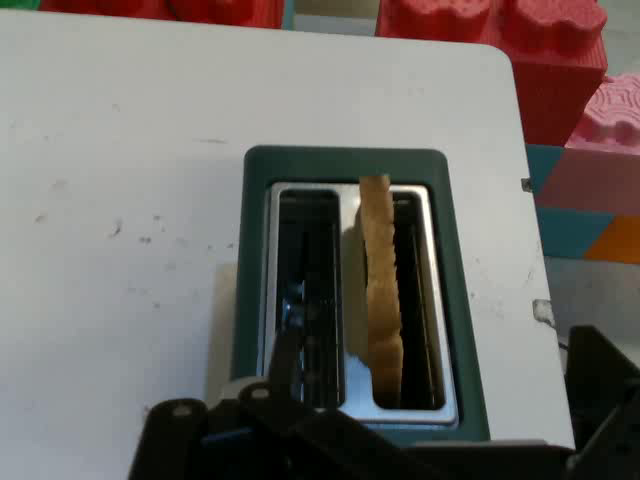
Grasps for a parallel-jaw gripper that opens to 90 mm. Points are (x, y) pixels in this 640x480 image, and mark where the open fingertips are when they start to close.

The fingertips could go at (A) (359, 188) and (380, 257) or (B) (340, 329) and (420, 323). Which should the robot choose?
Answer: B

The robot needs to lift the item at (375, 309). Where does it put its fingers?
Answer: [[336, 273], [409, 268]]

